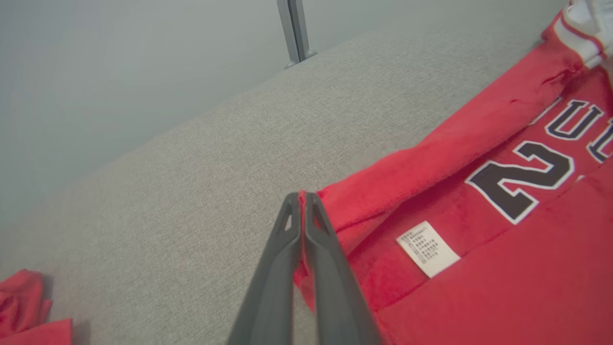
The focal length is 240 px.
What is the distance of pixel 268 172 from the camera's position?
0.712 feet

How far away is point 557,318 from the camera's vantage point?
0.111m

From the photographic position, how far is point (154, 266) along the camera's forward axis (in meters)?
0.181

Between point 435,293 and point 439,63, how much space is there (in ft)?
0.839

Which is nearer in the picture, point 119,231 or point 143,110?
point 119,231

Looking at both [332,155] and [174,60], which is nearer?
[332,155]

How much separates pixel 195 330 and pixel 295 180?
0.124 m

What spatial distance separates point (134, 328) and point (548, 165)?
31.7cm

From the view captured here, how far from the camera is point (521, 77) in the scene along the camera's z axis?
209mm

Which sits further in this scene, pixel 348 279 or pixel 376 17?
pixel 376 17

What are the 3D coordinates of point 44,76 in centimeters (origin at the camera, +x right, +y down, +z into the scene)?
(-46.4, -16.2, 39.6)

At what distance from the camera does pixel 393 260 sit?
151 mm

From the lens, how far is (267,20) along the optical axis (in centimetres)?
55.7

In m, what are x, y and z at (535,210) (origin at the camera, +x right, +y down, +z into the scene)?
(0.153, 0.029, 0.151)

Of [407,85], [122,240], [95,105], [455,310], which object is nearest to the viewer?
[455,310]

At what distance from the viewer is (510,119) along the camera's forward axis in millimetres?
179

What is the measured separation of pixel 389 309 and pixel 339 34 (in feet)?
2.408

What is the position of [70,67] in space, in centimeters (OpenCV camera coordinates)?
(-42.8, -18.2, 41.1)

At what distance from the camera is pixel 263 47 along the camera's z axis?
1.935ft

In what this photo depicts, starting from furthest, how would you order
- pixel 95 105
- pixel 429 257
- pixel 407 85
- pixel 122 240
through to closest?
pixel 95 105 → pixel 407 85 → pixel 122 240 → pixel 429 257

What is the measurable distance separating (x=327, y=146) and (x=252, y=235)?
4.07 inches

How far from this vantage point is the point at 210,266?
17.2 centimetres

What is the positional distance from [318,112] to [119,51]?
0.442 m
